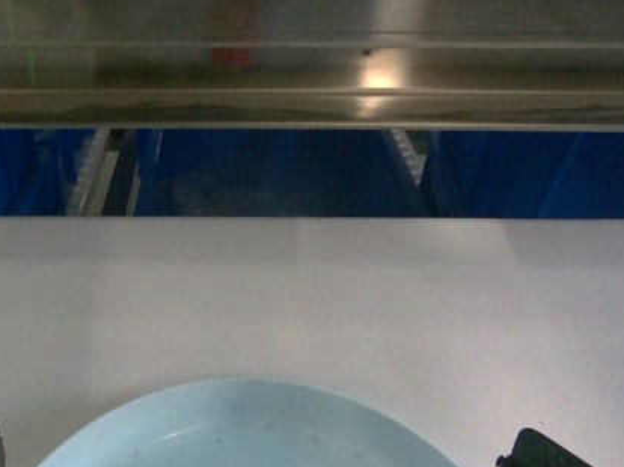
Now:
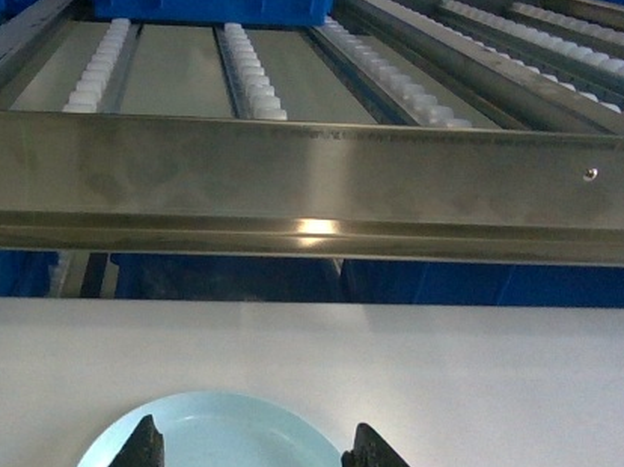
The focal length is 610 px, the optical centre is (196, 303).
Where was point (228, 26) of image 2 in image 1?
out of view
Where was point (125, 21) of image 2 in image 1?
out of view
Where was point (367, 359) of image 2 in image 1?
[516, 313]
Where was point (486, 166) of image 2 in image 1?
out of view
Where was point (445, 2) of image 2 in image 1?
out of view
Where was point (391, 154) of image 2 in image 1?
out of view
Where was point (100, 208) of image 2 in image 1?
[29, 37]
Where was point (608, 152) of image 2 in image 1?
out of view
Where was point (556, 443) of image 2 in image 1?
out of view
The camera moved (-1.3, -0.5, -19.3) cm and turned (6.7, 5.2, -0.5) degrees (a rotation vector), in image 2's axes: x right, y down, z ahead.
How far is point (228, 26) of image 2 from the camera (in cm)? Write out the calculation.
Match in image 1: out of view, so can't triangulate
Depth by eye: about 78.5 cm
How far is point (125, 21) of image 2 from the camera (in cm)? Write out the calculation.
Match in image 1: out of view, so can't triangulate
Depth by eye: about 77.6 cm
